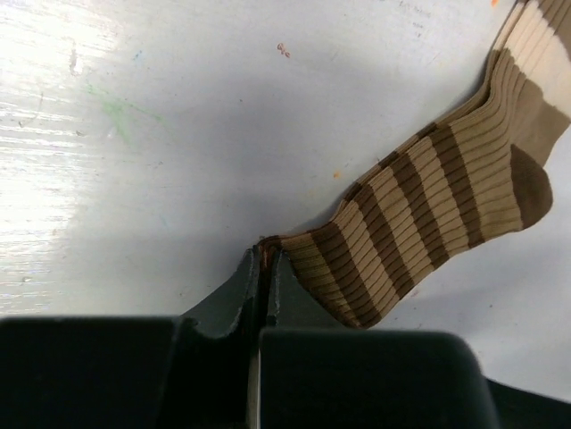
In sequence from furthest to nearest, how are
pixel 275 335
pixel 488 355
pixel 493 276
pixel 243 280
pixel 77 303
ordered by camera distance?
pixel 488 355 → pixel 493 276 → pixel 77 303 → pixel 243 280 → pixel 275 335

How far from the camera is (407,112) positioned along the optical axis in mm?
161

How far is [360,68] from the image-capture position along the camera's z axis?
0.146m

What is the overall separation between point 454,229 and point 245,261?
0.117 m

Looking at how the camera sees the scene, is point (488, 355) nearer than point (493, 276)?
No

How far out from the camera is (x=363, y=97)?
5.94 inches

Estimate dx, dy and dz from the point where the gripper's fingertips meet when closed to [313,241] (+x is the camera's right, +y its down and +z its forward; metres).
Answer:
(0.019, -0.007, 0.006)

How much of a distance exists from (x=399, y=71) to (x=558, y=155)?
0.132 metres

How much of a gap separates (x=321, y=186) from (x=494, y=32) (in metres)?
0.112

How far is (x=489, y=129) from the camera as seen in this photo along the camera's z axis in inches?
6.62

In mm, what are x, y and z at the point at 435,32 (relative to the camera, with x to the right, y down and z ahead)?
(67, -82, 153)

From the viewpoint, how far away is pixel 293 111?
0.466 feet

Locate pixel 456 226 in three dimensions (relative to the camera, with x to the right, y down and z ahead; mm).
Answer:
(90, 5, 182)

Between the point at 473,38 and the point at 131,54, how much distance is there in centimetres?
14.9

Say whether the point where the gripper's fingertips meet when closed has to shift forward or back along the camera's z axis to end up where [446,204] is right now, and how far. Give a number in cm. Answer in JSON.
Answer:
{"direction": "forward", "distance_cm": 2.8}

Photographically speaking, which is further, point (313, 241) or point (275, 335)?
point (313, 241)

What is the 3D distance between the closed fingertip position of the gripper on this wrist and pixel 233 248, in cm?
1.7

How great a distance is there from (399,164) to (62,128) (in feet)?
0.448

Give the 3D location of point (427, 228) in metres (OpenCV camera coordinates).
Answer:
(0.073, 0.006, 0.178)

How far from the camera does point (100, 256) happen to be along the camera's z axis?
0.437 feet

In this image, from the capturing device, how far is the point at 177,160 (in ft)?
0.433

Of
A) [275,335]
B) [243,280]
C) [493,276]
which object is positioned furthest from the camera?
[493,276]

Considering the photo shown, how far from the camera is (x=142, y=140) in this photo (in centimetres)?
12.6

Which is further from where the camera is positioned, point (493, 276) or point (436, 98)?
point (493, 276)

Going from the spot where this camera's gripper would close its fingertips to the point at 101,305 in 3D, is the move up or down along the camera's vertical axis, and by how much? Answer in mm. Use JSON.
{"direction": "down", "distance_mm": 18}

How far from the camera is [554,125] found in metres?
0.196

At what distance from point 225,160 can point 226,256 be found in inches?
1.66
